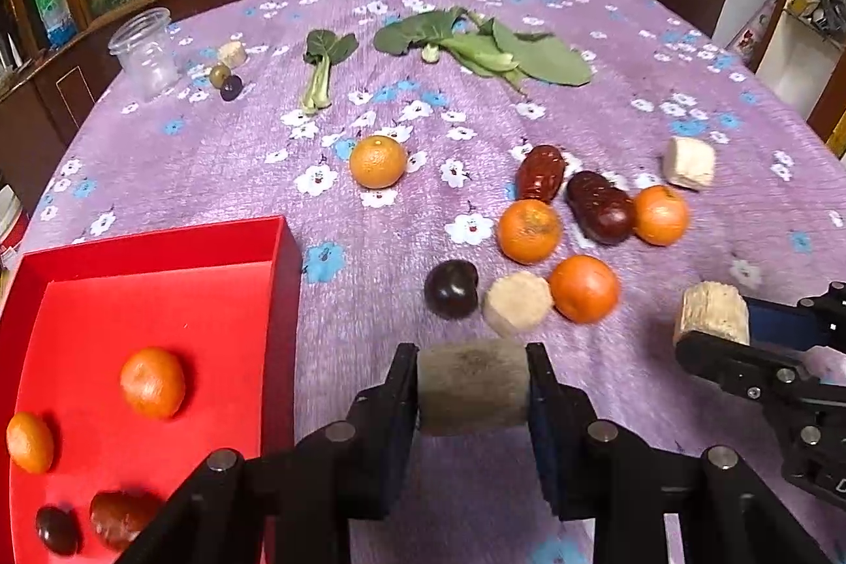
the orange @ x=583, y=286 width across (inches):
1.3
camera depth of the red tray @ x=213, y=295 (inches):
7.3
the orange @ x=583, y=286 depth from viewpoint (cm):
17.2
